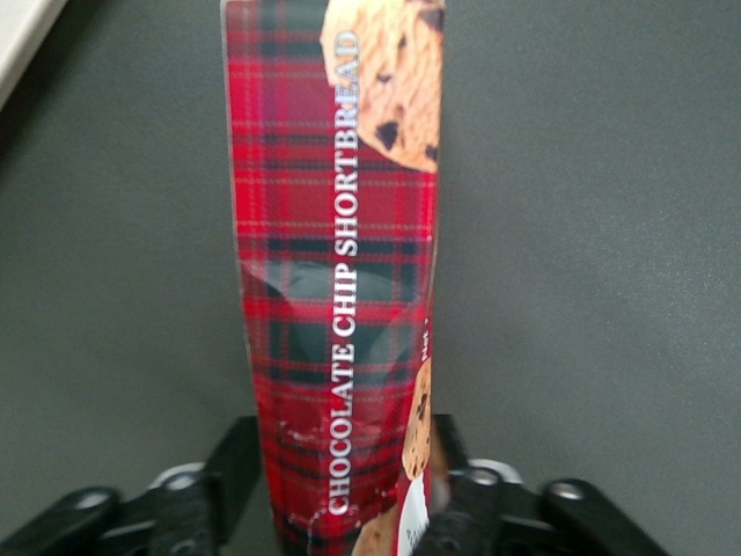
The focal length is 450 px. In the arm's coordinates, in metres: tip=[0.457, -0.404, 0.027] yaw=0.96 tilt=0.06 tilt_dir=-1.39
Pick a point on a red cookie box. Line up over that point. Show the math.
Red cookie box: pixel (340, 290)
Going straight down, the gripper lands at: (344, 407)
Offset right in the picture ≈ 0.010 m
Offset up in the picture ≈ 0.067 m
Picture right, in the arm's axes = (cos(yaw), sin(yaw)) = (cos(0.96), sin(0.96)) = (0.574, 0.819)
Picture up, in the arm's axes = (-sin(yaw), cos(yaw)) = (-0.819, 0.574)
Move = offset right × picture right + offset up × picture up = 0.010 × (0.574, 0.819) + 0.067 × (-0.819, 0.574) = (-0.049, 0.047) m
Target = tip + move = (0.457, -0.404) + (-0.049, 0.047) = (0.408, -0.357) m
Distance to move = √((-0.049)² + 0.047²) = 0.068 m
Already lined up (within 0.02 m)? 0.068 ≥ 0.02, so no
